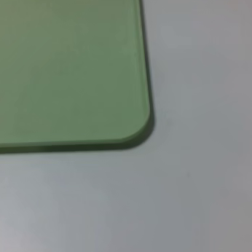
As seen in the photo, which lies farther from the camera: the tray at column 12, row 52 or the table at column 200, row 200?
The tray.

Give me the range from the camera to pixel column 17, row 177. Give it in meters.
0.369 m.

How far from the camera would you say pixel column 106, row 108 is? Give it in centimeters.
40.5 cm.

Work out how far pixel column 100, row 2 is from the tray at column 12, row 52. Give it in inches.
4.4 in.

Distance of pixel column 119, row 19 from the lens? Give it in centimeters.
46.5 cm.

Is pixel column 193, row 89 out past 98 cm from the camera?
No.

